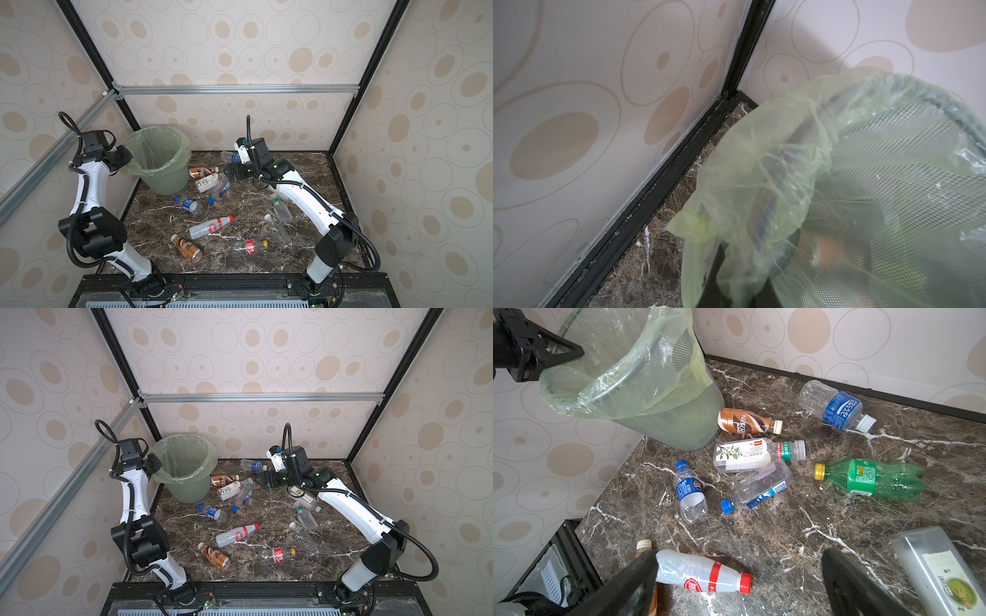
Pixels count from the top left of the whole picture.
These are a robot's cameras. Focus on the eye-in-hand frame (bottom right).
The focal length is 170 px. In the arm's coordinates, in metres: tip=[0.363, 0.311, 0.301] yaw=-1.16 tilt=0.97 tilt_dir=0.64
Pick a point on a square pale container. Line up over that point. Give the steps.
Square pale container: pixel (940, 575)
Spot straight below the gripper: (784, 554)
Error right in the image ≈ 0.203 m
Error up in the image ≈ -0.024 m
Image right, in the arm's axes = (cos(yaw), sin(yaw)) = (cos(-1.16), sin(-1.16)) = (0.399, -0.917)
Image up, in the arm's axes = (-sin(yaw), cos(yaw)) = (0.917, 0.399)
Move = error right × image right + error up × image up = 0.203 × (0.399, -0.917) + (-0.024) × (0.917, 0.399) = (0.059, -0.196) m
New position = tip + move = (0.363, 0.311) + (0.059, -0.196) = (0.422, 0.115) m
Distance to move = √(0.059² + (-0.196)²) = 0.205 m
Lined up before the move (within 0.02 m)? 0.205 ≥ 0.02, so no
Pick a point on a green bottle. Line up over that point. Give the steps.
Green bottle: pixel (872, 478)
Spot straight below the gripper: (784, 554)
Error right in the image ≈ 0.162 m
Error up in the image ≈ 0.105 m
Image right, in the arm's axes = (cos(yaw), sin(yaw)) = (cos(-1.16), sin(-1.16)) = (0.399, -0.917)
Image up, in the arm's axes = (-sin(yaw), cos(yaw)) = (0.917, 0.399)
Move = error right × image right + error up × image up = 0.162 × (0.399, -0.917) + 0.105 × (0.917, 0.399) = (0.161, -0.107) m
New position = tip + move = (0.363, 0.311) + (0.161, -0.107) = (0.524, 0.204) m
Distance to move = √(0.161² + (-0.107)²) = 0.193 m
Lined up before the move (within 0.02 m)? 0.193 ≥ 0.02, so no
